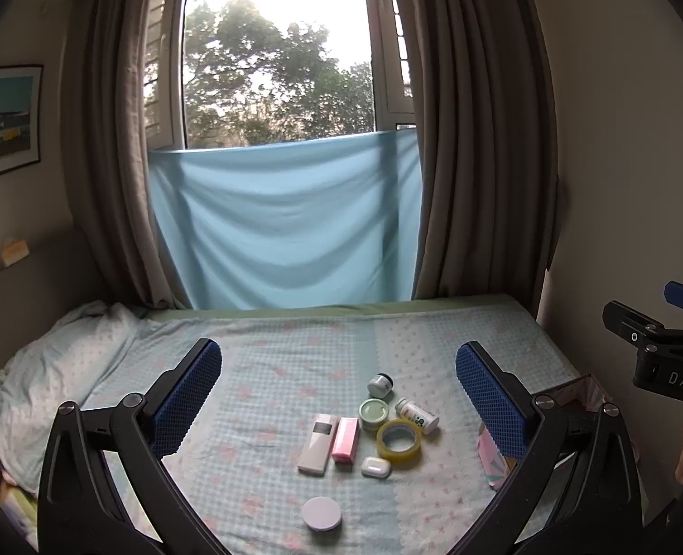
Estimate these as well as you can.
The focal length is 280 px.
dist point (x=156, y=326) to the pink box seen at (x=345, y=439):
836 millimetres
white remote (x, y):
(x=316, y=444)
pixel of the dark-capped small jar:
(x=380, y=384)
